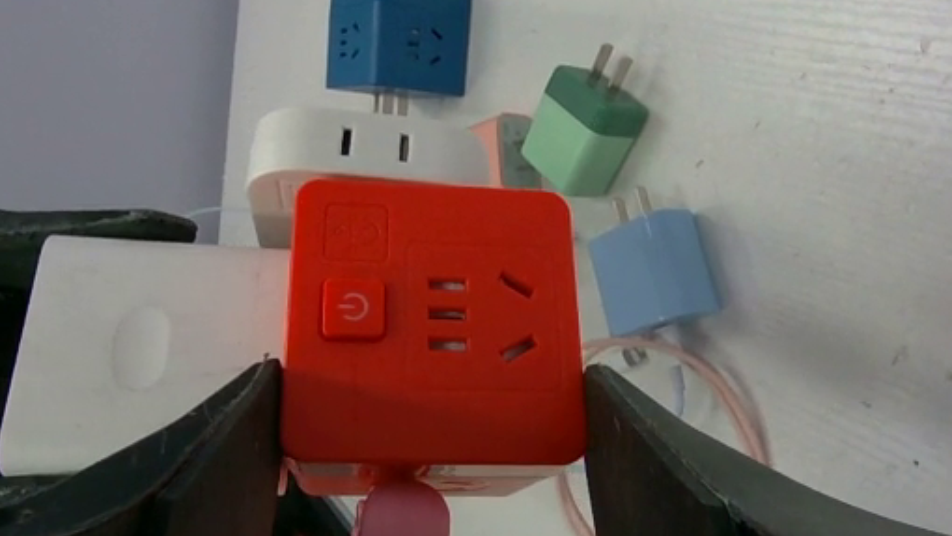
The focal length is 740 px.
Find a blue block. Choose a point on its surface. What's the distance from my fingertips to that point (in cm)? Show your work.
Where the fingertips would meet: pixel (437, 382), depth ≈ 14.9 cm
Blue block: pixel (398, 25), depth ≈ 37.9 cm
Forward = object depth - fingertip depth = 37.9 - 14.9 = 23.0 cm
Right of the fingertips ≈ -2.2 cm
Down from the fingertips ≈ -15.7 cm
Straight-line distance = √(forward² + right² + down²) = √(23.0² + (-2.2)² + (-15.7)²) = 27.9 cm
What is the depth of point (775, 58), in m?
0.26
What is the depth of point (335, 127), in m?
0.16
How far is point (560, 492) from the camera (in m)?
0.36
